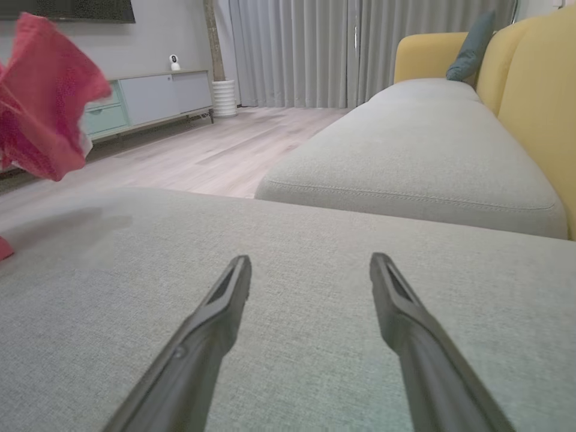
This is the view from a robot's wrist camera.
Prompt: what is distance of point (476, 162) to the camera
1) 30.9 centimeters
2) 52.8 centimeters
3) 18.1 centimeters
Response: 2

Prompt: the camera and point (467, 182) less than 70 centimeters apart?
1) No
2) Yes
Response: 2

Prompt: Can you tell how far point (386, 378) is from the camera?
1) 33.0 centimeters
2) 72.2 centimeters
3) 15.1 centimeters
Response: 3

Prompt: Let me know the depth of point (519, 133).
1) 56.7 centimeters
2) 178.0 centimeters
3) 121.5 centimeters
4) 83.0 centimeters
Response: 4

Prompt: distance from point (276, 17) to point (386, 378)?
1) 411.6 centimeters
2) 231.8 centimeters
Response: 1

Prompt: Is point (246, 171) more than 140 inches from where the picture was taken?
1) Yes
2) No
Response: 2

